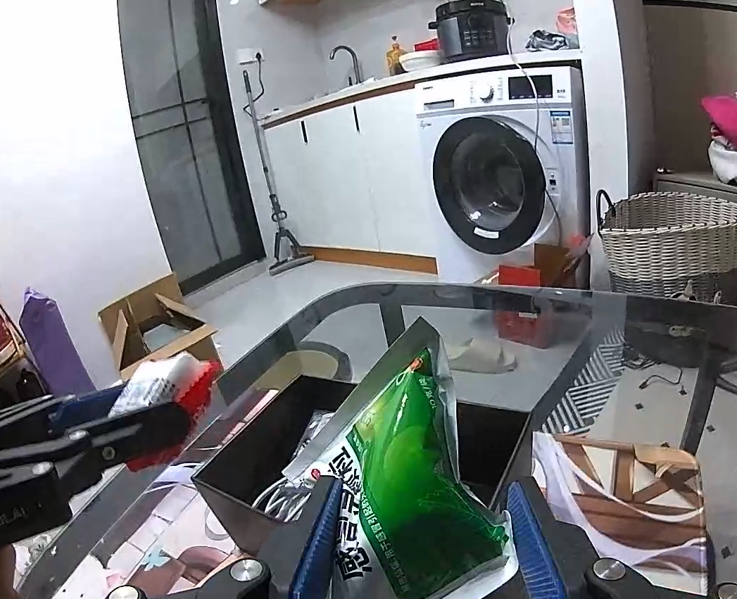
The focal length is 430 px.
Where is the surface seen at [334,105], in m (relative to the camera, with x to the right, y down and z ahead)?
(-0.183, -0.937, 1.926)

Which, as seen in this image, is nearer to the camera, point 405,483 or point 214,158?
point 405,483

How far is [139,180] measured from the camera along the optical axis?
138.8 cm

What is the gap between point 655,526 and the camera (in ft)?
0.646

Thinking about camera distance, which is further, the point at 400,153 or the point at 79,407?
the point at 400,153

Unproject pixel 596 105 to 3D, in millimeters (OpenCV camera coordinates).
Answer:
(646, -622, 1080)

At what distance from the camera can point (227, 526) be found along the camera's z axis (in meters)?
0.241

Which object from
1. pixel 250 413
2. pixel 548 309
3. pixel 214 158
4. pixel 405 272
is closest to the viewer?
pixel 250 413

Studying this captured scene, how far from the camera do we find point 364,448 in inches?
4.77

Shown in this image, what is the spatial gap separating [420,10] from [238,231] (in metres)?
1.572

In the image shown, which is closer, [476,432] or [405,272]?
[476,432]

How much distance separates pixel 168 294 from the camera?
1480 millimetres

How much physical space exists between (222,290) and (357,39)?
1.648 m

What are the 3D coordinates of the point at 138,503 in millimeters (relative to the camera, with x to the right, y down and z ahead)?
(-219, 172, 324)

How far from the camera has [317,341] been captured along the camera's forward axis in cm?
60.4

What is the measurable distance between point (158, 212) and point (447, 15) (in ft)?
5.443

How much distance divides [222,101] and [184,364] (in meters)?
2.440

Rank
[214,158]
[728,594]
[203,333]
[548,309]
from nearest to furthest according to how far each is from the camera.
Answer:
[728,594], [548,309], [203,333], [214,158]

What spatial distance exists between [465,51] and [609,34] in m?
0.532

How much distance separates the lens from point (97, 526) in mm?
302

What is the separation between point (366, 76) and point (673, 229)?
1.994 m

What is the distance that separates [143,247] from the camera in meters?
1.442

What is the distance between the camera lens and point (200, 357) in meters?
1.271
